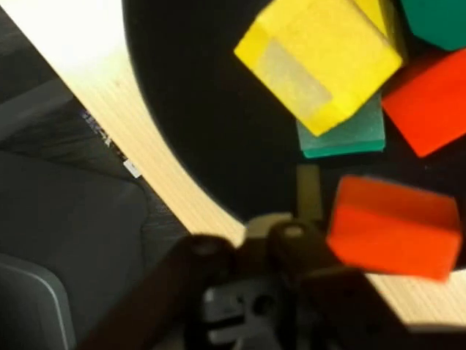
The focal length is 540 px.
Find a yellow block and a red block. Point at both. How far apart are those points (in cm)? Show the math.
Yellow block: at (319, 51), depth ~ 16.5 cm
Red block: at (396, 227), depth ~ 15.3 cm
Offset across the image ~ 5.7 cm
Depth offset = 16.5 - 15.3 = 1.2 cm
Total distance = sqrt(offset across the image**2 + depth offset**2) = sqrt(5.7**2 + 1.2**2) = 5.8 cm
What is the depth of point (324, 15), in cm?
16.2
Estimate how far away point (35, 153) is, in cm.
143.3
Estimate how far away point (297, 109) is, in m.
0.176
